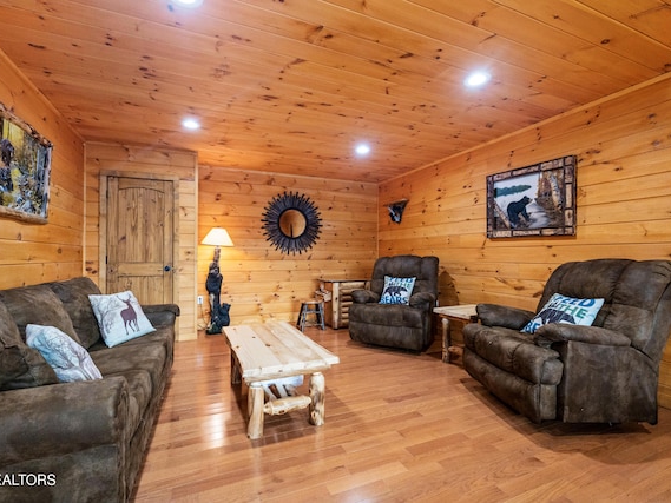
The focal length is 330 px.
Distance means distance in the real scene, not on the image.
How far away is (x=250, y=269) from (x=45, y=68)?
10.3 feet

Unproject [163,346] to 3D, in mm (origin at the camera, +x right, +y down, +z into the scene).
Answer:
(-1209, 669, 2302)

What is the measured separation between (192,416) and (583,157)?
11.8ft

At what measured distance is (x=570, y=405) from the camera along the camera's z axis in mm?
1980

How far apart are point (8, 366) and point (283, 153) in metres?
3.38

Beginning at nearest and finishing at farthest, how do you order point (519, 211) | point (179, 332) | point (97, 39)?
point (97, 39)
point (519, 211)
point (179, 332)

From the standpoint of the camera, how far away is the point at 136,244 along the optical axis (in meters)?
3.78

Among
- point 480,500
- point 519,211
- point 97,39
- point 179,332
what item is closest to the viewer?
point 480,500

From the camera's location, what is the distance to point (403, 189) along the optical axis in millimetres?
5030

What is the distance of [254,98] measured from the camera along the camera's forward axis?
2649mm

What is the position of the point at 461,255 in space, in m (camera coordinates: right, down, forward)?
(1.50, 0.04, 4.00)

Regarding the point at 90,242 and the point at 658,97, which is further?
the point at 90,242

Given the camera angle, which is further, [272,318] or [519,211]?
[272,318]

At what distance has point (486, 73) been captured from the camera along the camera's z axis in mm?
2304

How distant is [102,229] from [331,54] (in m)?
3.15

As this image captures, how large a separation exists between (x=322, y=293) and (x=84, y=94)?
140 inches

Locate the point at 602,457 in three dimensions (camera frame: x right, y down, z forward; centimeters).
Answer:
(141, 109, 180)

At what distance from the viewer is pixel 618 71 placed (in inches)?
91.0

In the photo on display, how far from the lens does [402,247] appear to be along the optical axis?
198 inches

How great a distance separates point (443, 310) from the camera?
3.33 metres

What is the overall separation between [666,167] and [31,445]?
3702 mm

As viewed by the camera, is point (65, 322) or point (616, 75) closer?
point (65, 322)

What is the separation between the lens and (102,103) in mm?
2684
